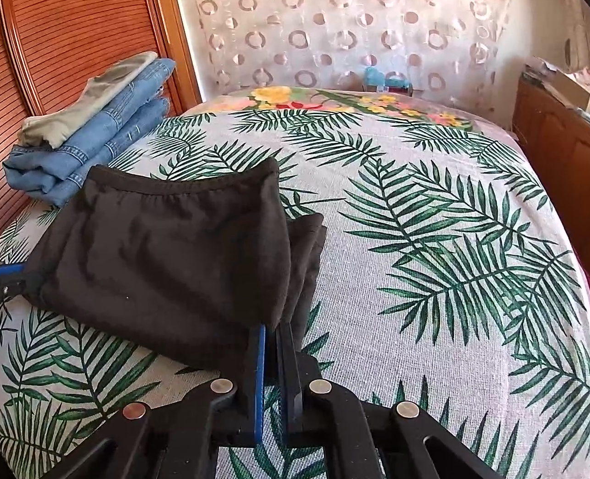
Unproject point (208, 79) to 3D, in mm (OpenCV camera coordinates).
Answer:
(-659, -1303, 1973)

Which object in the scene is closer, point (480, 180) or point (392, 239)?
point (392, 239)

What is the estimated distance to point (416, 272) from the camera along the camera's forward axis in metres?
0.161

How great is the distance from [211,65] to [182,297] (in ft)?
7.545

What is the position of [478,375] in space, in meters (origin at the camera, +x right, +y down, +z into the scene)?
(0.095, 0.065, 0.111)

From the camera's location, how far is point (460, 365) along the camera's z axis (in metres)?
0.117

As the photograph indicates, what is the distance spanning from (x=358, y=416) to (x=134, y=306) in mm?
140

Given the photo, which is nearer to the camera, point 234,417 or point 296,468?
point 234,417

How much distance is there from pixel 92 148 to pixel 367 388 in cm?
39.7

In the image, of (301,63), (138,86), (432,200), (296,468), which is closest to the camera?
(296,468)

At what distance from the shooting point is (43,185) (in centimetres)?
25.6

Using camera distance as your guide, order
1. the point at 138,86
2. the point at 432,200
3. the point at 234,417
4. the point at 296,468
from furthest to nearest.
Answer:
the point at 138,86, the point at 432,200, the point at 296,468, the point at 234,417

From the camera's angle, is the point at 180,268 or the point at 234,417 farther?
the point at 180,268

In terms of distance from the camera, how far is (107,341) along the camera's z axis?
142mm

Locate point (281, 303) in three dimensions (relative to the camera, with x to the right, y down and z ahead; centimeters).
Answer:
(-0.6, 2.9, 12.9)

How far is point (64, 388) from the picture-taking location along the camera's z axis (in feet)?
0.386

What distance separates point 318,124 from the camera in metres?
0.324

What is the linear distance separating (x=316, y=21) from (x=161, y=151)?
179.6 cm

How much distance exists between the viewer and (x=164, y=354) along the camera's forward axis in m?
0.134

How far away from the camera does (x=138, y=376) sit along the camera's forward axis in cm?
12.7

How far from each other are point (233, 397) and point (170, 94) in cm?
140.7

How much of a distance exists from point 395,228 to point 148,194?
0.604 feet

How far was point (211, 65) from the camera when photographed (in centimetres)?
187.9
